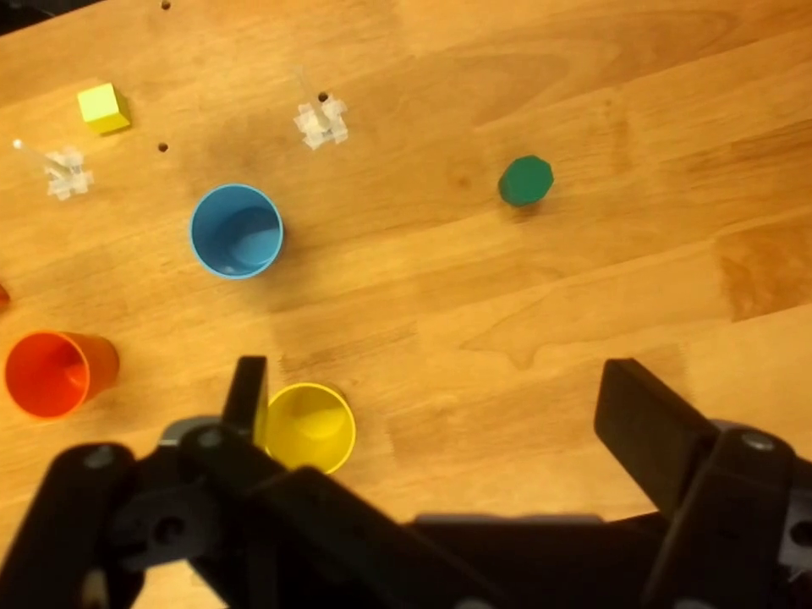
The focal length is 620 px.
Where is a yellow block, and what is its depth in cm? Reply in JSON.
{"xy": [103, 104], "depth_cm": 56.6}
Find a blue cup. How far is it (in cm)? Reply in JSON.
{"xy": [234, 229], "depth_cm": 58.2}
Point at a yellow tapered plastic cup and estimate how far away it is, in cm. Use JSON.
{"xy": [309, 430], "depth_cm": 58.8}
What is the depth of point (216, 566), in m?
0.11
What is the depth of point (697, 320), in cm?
54.9
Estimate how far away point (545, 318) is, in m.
0.56
